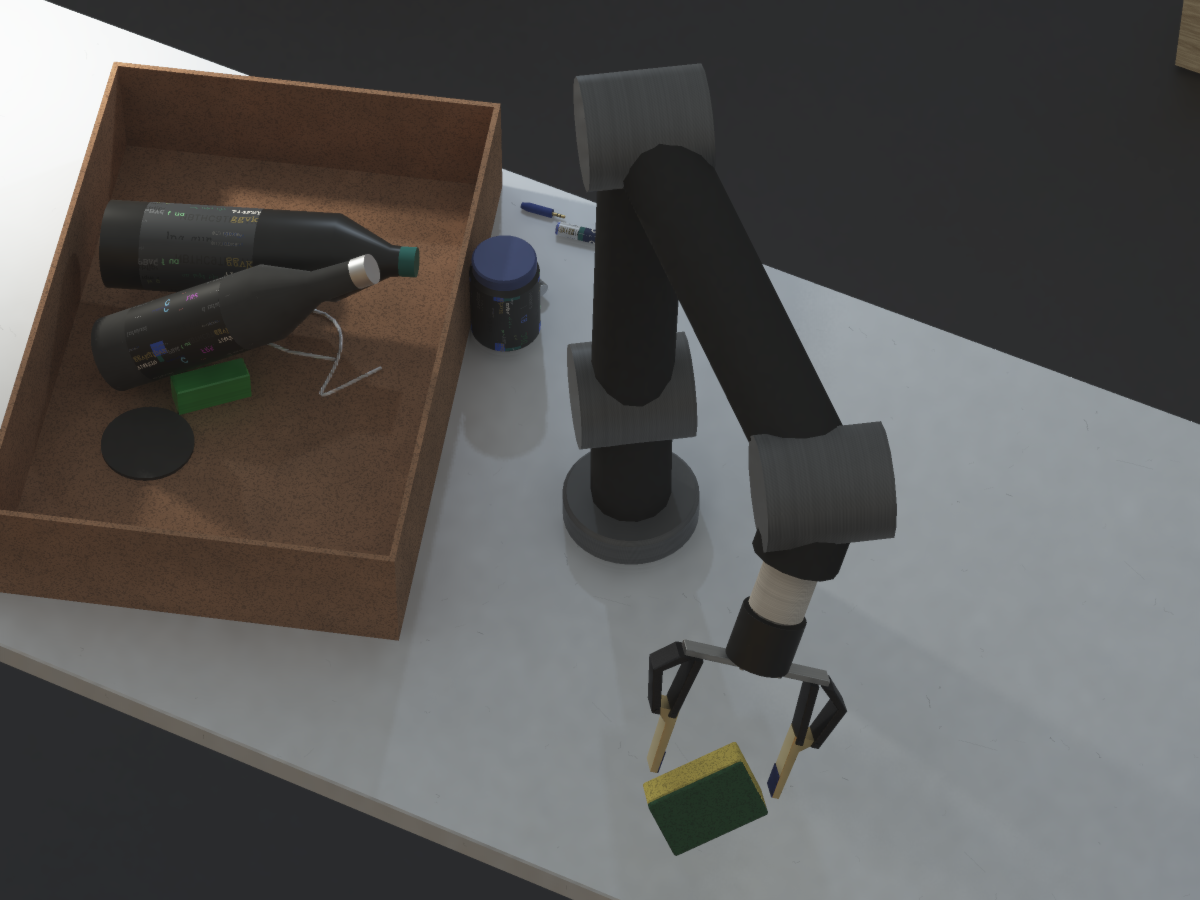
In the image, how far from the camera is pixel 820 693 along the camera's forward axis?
173.24 inches

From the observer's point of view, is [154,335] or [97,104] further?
[97,104]

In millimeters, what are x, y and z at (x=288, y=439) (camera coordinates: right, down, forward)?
(-306, -10, 4598)

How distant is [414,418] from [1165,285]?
1276 mm

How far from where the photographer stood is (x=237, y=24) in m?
5.831

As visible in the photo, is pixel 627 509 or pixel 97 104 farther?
pixel 97 104

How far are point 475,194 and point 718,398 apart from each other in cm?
31.5

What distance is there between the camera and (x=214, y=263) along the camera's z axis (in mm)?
4606

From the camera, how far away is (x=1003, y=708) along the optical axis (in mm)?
4389

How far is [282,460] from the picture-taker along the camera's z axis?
458.0 cm

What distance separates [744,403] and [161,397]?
2.896 ft

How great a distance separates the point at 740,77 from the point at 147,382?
137.9 centimetres

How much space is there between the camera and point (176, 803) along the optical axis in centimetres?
506.3

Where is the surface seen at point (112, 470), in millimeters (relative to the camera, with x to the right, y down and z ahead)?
(-476, 20, 4572)

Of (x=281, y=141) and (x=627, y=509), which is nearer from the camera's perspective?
(x=627, y=509)

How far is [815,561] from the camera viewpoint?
3937mm

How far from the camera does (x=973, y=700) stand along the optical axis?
4.395 m
